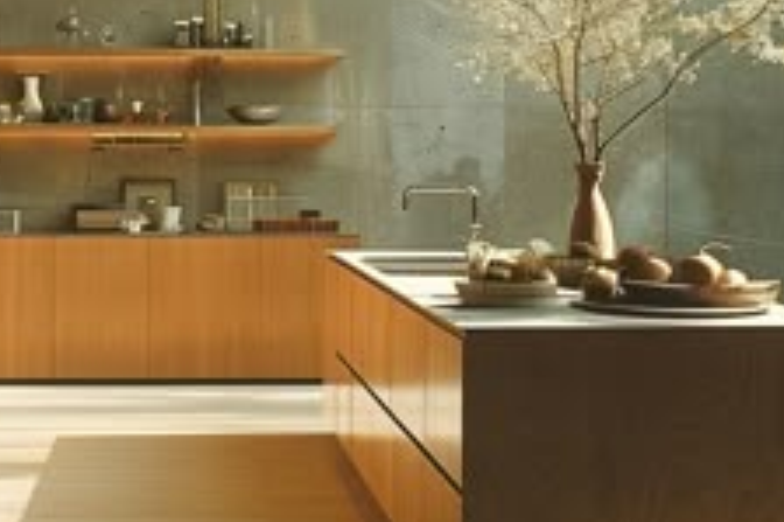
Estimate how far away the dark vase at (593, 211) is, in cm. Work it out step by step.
Edge pixels: (595, 161), (595, 260)
True span ≈ 27.9 cm
Span in the image = 260 − 161 = 99 px
Focal length ≈ 2300 px
Depth = focal length × true span ÷ span in the image = 2300 × 27.9 ÷ 99 = 648.2 cm
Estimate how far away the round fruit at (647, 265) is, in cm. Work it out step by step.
Edge pixels: (614, 263), (672, 265)
True span ≈ 13.8 cm
Span in the image = √((672 − 614)² + (265 − 263)²) = 58 px
Depth = focal length × true span ÷ span in the image = 2300 × 13.8 ÷ 58 = 547.2 cm
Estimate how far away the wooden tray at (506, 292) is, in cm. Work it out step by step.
Edge pixels: (456, 292), (557, 292)
True span ≈ 25.9 cm
Span in the image = 557 − 456 = 101 px
Depth = focal length × true span ÷ span in the image = 2300 × 25.9 ÷ 101 = 589.8 cm
